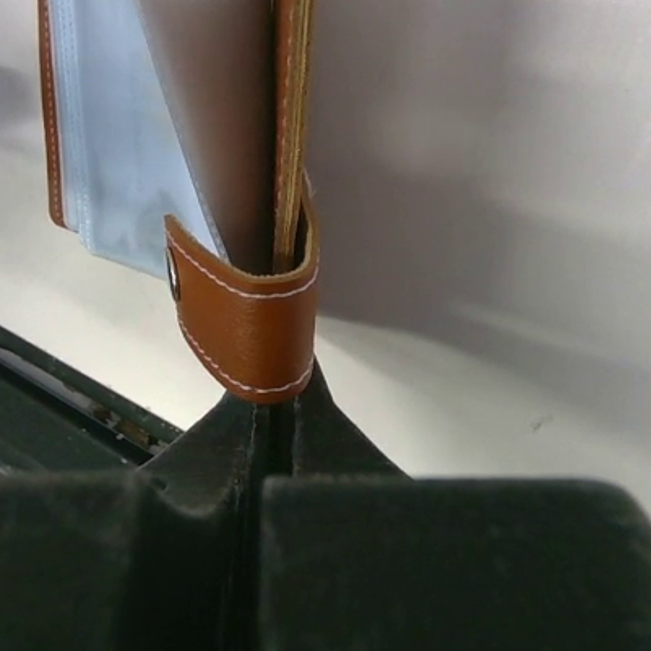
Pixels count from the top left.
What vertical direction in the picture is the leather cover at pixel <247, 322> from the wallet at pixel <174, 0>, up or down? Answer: Down.
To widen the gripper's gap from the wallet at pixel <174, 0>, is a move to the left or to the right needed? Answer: Right.
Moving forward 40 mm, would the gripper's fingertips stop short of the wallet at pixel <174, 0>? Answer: No.
